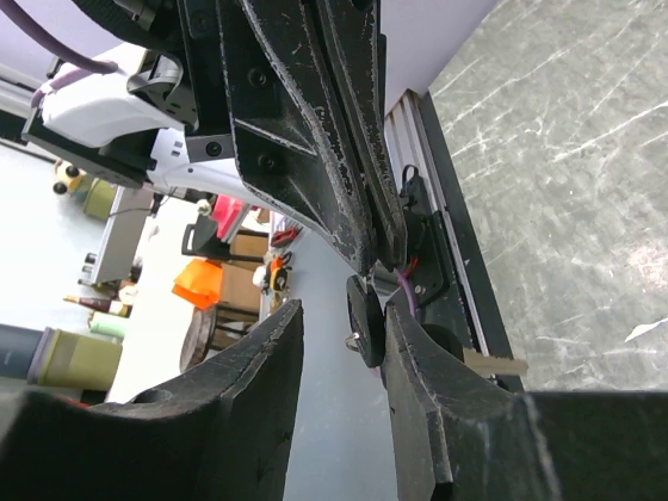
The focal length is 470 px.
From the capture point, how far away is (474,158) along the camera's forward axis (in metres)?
0.576

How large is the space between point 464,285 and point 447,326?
0.050m

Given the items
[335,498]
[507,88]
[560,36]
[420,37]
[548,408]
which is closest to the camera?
[548,408]

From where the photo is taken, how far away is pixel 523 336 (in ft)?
1.401

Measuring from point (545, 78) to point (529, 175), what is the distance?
11.9 centimetres

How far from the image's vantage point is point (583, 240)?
40.1 centimetres

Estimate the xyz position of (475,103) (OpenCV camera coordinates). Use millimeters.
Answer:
(187, -195, 609)

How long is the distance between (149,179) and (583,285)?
1.447ft

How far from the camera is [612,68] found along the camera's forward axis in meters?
0.428

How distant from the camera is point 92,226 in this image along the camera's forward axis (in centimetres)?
292.4

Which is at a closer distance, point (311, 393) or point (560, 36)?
point (560, 36)

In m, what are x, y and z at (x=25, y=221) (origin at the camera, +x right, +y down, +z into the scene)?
(-1.747, -0.166, 2.741)

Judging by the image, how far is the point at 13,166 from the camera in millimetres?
2893

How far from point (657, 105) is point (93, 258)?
2.930 m

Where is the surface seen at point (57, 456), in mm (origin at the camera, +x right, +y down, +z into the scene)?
(-22, 17, 39)

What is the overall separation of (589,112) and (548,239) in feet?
0.425

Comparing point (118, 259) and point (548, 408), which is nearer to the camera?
point (548, 408)

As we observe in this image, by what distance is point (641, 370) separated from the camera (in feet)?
1.067

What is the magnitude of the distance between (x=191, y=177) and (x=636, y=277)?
42.9 centimetres

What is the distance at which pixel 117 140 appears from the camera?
480 millimetres

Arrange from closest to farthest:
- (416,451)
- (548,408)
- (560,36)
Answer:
(548,408) < (416,451) < (560,36)

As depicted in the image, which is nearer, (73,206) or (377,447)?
(377,447)

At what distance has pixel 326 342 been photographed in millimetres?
764
